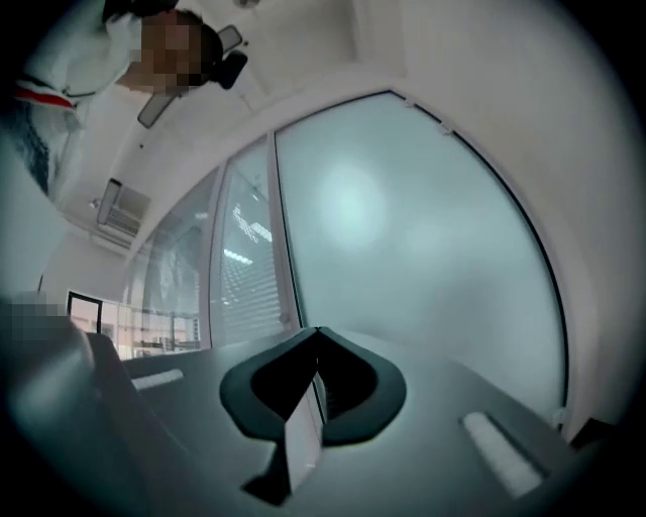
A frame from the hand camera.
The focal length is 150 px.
* **the surface at (267,244) distance from the surface at (274,170):** 40.7 cm
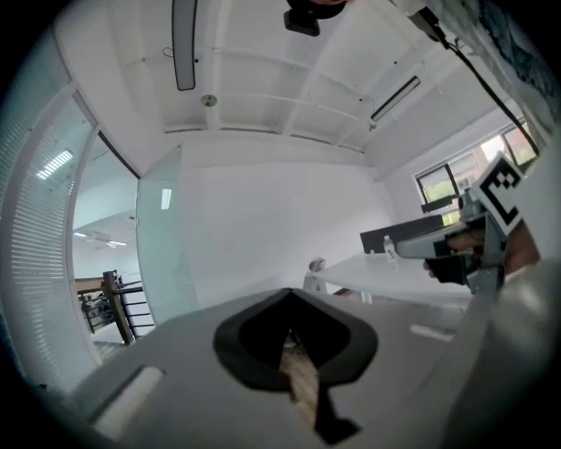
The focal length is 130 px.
* **the surface at (213,241) distance from the surface at (241,270):** 48.8 cm
